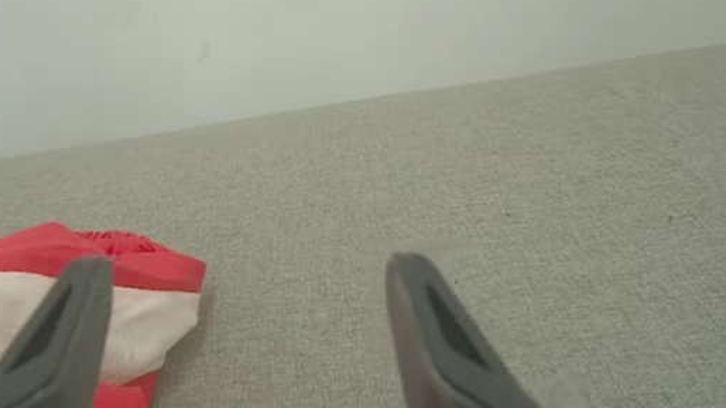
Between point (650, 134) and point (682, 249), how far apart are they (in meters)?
0.091

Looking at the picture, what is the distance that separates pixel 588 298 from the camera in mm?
242

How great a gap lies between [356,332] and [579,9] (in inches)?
16.49

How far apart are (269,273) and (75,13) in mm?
366

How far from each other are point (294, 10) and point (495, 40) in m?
0.162

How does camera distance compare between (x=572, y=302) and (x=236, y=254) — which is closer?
(x=572, y=302)

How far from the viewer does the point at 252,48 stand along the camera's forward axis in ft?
1.814

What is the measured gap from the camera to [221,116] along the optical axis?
0.579 m

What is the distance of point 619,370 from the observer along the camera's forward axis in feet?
0.709

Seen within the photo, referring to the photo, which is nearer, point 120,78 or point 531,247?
point 531,247

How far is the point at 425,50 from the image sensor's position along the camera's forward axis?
0.569 meters

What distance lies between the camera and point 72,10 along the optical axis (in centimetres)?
52.1

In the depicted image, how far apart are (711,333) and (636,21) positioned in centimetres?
40.7

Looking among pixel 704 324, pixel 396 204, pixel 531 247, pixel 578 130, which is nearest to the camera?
pixel 704 324

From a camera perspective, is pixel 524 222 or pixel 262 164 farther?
pixel 262 164

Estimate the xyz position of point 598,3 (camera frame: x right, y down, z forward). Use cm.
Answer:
(18.1, -15.6, 56.3)

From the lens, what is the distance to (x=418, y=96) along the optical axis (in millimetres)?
417

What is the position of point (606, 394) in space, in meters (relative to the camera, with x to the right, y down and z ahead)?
(0.070, 0.055, 0.209)

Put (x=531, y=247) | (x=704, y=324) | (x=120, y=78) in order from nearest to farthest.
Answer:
(x=704, y=324) < (x=531, y=247) < (x=120, y=78)

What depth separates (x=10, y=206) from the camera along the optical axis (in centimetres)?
33.4

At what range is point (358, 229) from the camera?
28.6cm

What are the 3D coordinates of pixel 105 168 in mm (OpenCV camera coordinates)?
(-141, -19, 367)

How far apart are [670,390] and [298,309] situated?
0.117 metres
